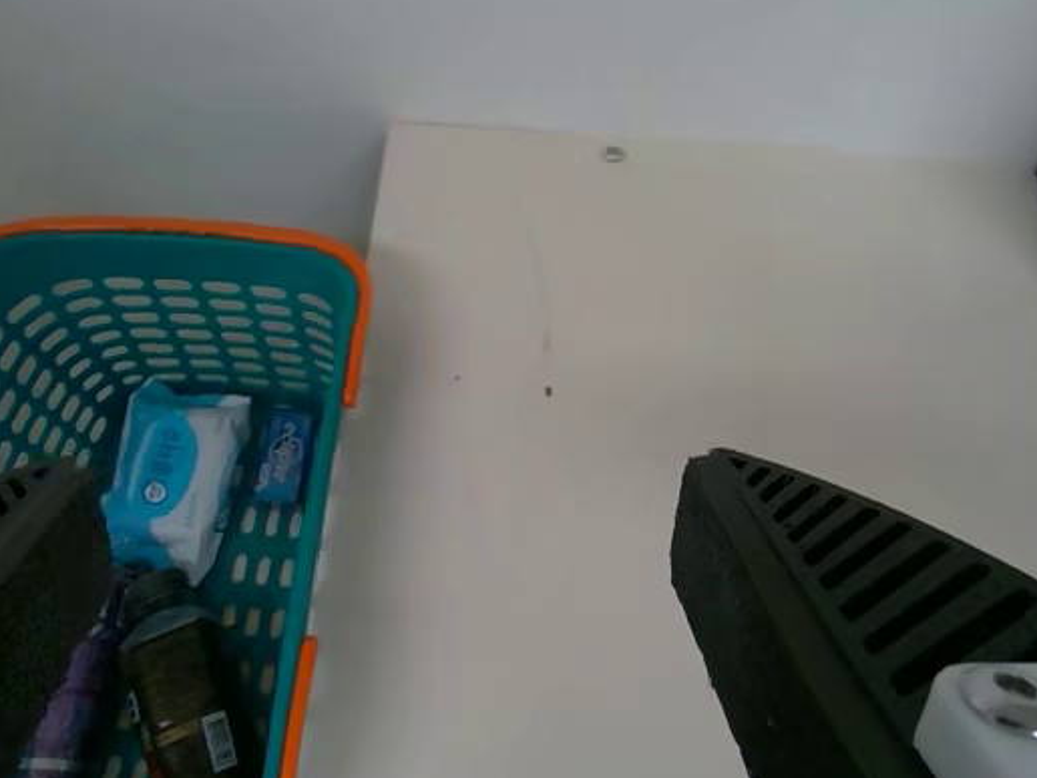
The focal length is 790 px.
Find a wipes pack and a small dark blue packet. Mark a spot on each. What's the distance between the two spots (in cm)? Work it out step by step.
Wipes pack: at (167, 501), depth ≈ 56.2 cm
Small dark blue packet: at (288, 449), depth ≈ 60.6 cm
Gap in the image plane ≈ 8.6 cm
Depth gap = 60.6 - 56.2 = 4.4 cm
Total distance = sqrt(gap in the image plane^2 + depth gap^2) = sqrt(8.6^2 + 4.4^2) = 9.7 cm
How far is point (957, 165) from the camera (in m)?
0.578
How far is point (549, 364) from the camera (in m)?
0.503
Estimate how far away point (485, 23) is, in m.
0.522
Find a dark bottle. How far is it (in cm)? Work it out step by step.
Pixel: (197, 736)
Edges: (135, 717), (235, 683)
Size in pixels = sqrt((235 - 135)^2 + (717 - 683)^2) = 106 px
Actual size ≈ 6.2 cm
Distance = focal length * actual size / size in pixels = 790 * 6.2 / 106 = 46.2 cm
